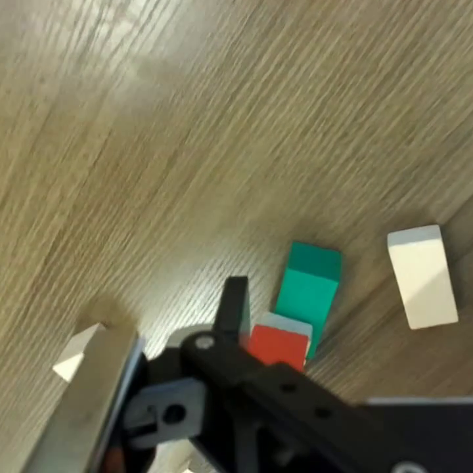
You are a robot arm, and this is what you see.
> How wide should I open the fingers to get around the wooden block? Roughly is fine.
1 inch.
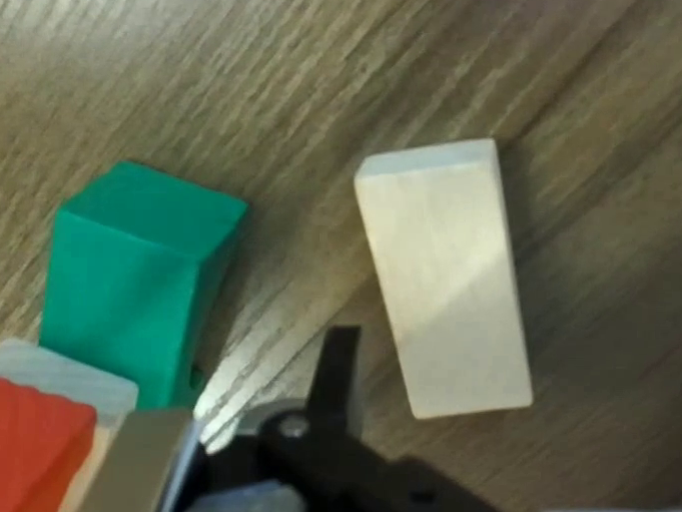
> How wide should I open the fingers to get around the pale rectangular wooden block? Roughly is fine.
1 inch.
